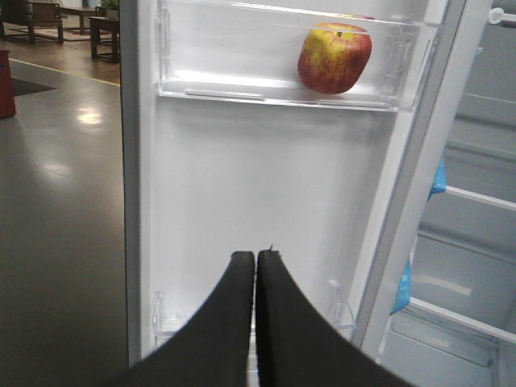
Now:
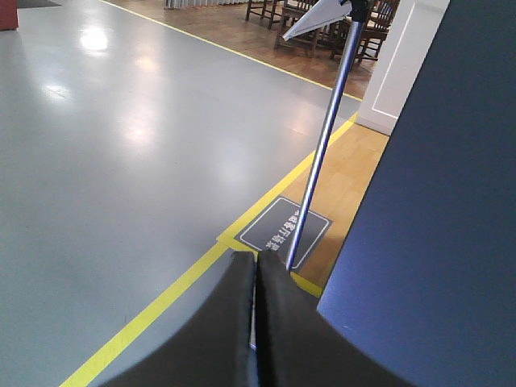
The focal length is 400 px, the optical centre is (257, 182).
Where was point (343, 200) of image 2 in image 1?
hidden
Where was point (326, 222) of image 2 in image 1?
hidden
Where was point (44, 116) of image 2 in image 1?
[44, 196]
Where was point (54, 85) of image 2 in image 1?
[53, 164]
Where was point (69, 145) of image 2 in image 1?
[70, 222]
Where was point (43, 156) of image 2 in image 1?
[45, 236]
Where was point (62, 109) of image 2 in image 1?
[62, 187]
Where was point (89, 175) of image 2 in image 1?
[92, 250]
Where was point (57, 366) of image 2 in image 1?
out of view
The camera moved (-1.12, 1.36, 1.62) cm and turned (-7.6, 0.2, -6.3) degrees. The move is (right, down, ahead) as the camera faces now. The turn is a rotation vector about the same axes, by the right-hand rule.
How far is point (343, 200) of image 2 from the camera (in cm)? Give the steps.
In image 1: hidden, so can't triangulate
Estimated depth ≈ 213.0 cm
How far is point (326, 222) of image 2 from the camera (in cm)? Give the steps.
In image 1: hidden, so can't triangulate
Estimated depth ≈ 192.4 cm
